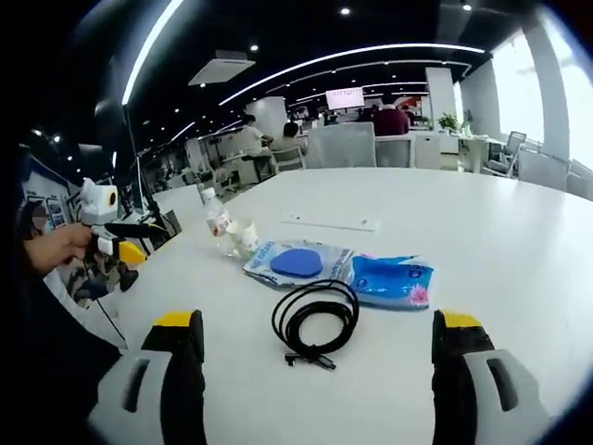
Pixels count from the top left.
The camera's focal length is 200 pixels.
Now find how far the spot at pixel (188, 285) is from the spot at pixel (241, 363). Give it in cm. -> 27.9 cm
between the spot at pixel (362, 302) and the spot at pixel (283, 375) which is further from camera -> The spot at pixel (362, 302) is farther.
I need to know if the spot at pixel (188, 285) is closer than 100 cm to the camera. Answer yes or no. -> Yes.
The spot at pixel (281, 264) — depth? Give it in cm. -> Around 40.1 cm.
Can you tell how far the spot at pixel (241, 363) is from the camera? Give it in cm. -> Somewhere near 23.1 cm.
Quick one: the spot at pixel (322, 205) nearer the lens than the spot at pixel (216, 271)? Answer yes or no. -> No.
Distance of the spot at pixel (281, 264) relative to the spot at pixel (322, 205)? Give it in cm. -> Estimated: 31.9 cm.
